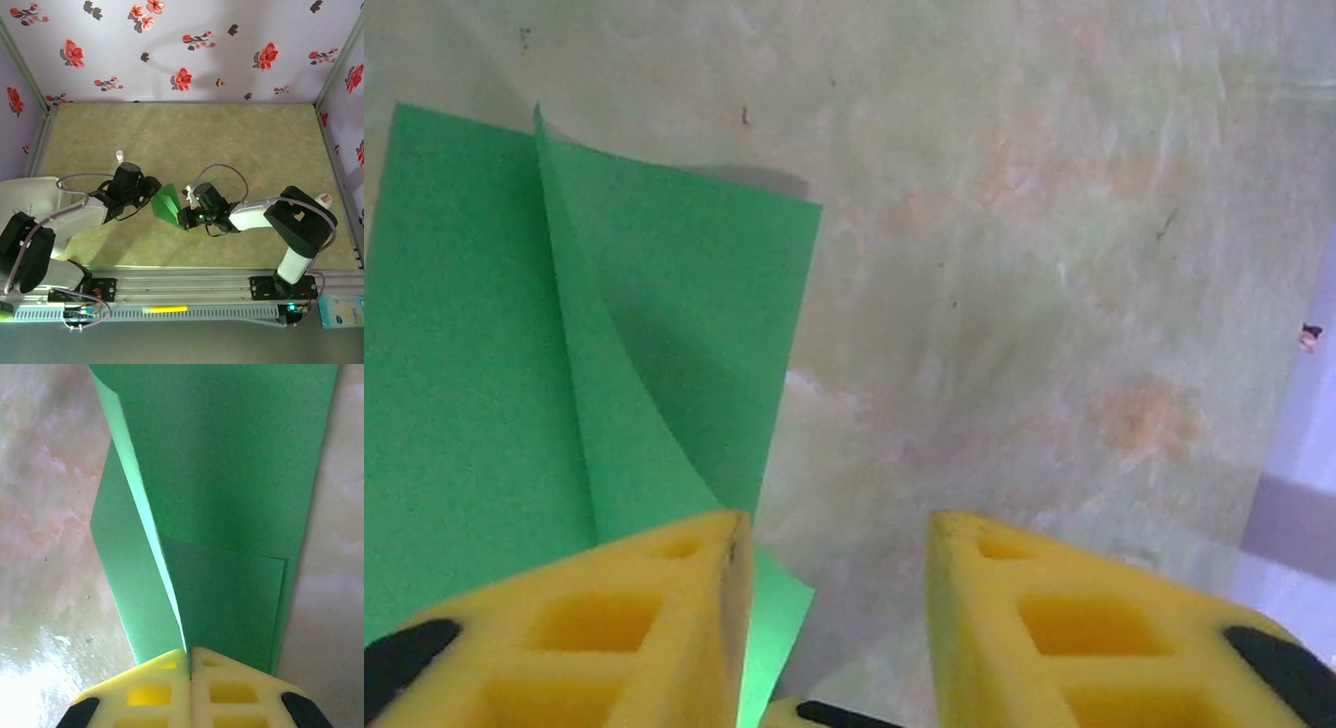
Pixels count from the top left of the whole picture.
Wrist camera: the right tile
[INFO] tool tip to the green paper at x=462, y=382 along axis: 39 millimeters
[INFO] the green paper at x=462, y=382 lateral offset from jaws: left 69 millimeters
